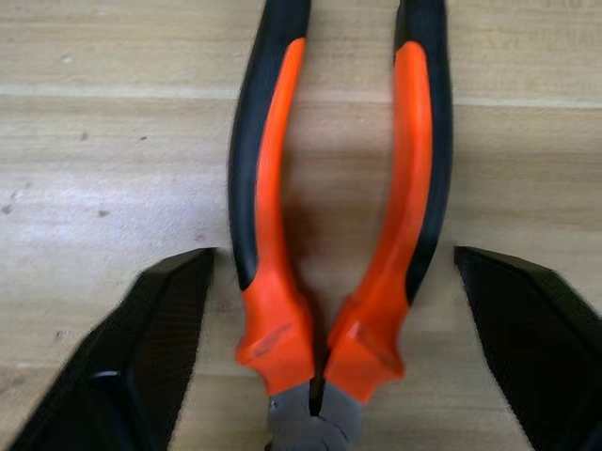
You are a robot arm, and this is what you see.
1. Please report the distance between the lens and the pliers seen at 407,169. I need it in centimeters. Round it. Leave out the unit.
9
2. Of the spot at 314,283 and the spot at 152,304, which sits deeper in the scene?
spot at 314,283
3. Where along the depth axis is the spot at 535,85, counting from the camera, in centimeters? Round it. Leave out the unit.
11
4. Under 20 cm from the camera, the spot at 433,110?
Yep
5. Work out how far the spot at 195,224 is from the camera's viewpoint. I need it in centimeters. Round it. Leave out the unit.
10
